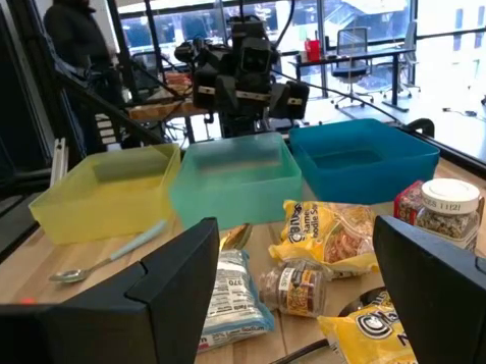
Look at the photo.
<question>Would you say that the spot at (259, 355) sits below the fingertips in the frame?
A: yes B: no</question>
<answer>A: yes</answer>
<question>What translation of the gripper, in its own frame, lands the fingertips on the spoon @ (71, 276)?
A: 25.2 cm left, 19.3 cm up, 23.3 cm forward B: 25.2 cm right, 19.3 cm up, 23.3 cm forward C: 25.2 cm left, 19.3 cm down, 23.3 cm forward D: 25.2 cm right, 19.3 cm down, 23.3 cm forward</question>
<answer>C: 25.2 cm left, 19.3 cm down, 23.3 cm forward</answer>
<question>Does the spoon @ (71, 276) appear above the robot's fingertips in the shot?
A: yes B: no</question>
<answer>B: no</answer>
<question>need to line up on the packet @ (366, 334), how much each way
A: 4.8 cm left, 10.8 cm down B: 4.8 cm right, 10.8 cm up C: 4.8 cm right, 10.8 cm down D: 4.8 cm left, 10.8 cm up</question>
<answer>C: 4.8 cm right, 10.8 cm down</answer>
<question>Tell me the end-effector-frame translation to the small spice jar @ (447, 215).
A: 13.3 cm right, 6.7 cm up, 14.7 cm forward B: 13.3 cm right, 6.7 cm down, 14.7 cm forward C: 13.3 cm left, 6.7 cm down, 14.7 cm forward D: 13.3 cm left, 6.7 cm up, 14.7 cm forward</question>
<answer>B: 13.3 cm right, 6.7 cm down, 14.7 cm forward</answer>
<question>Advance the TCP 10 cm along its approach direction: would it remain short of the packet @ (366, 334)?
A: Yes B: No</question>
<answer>B: No</answer>
